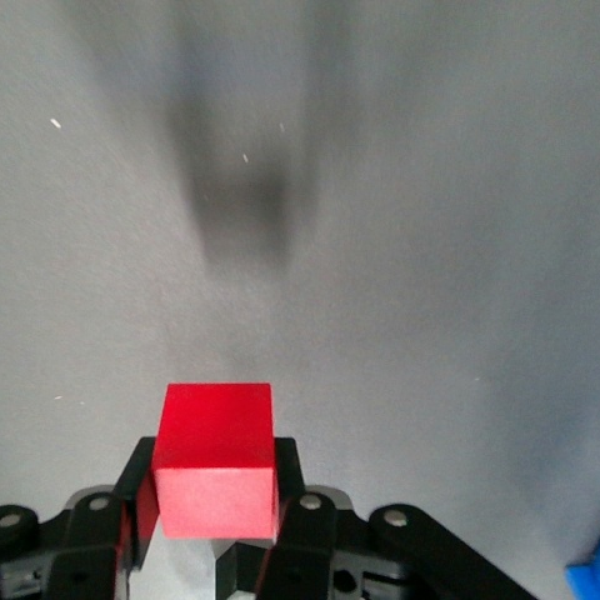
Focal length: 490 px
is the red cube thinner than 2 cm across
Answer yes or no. No.
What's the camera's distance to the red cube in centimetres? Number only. 14.0
